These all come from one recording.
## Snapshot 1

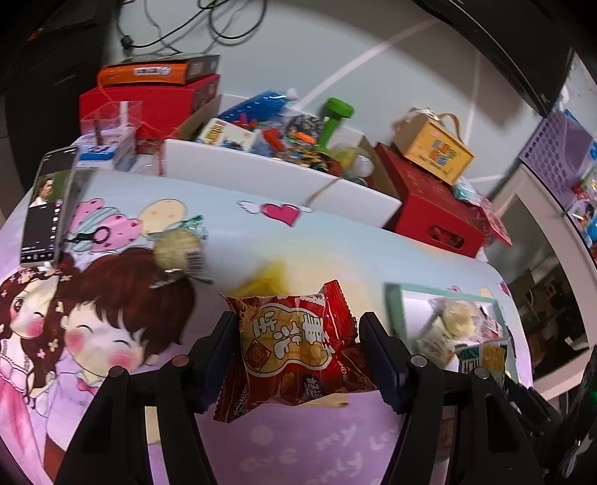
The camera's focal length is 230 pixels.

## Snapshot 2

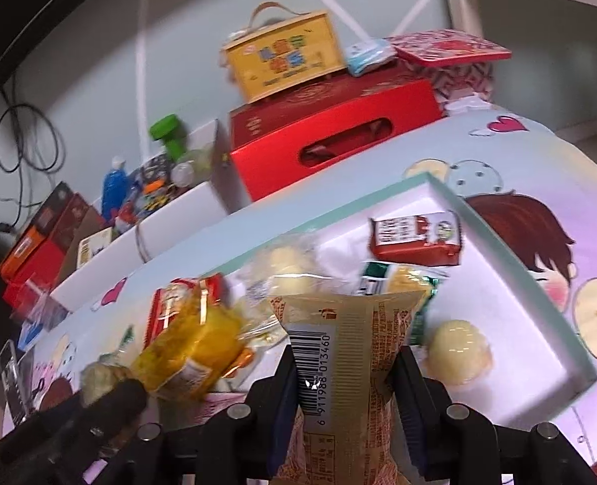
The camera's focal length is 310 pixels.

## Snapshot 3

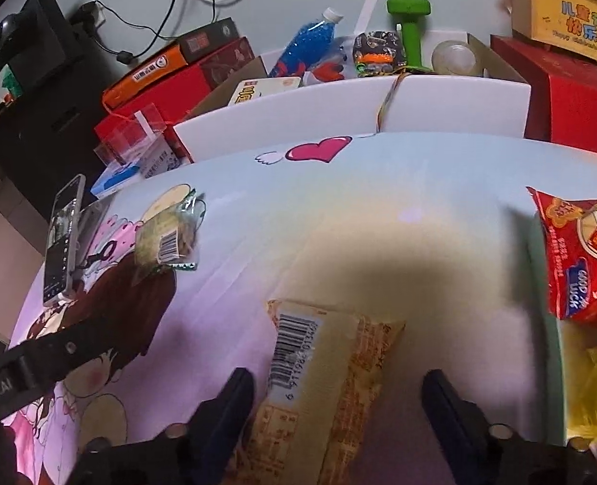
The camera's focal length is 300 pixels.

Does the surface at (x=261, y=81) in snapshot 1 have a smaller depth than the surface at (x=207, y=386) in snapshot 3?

no

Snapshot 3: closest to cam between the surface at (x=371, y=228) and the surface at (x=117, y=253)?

the surface at (x=371, y=228)

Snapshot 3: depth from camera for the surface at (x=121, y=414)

14 cm

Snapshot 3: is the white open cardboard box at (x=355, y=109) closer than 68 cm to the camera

yes

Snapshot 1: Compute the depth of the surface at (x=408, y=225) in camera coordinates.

45 cm

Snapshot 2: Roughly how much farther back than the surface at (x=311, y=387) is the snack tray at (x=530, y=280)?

6 cm

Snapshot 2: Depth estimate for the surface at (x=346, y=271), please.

26 cm

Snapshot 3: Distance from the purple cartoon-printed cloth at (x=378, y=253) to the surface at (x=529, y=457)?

13 cm

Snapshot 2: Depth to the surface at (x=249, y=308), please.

21 cm

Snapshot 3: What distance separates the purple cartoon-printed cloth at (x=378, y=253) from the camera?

16 cm

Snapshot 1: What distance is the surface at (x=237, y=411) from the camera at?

8 cm

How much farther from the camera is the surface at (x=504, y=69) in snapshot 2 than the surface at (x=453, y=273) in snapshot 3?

51 cm

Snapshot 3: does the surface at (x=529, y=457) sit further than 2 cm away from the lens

yes

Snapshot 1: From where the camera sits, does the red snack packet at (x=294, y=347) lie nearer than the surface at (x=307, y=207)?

yes

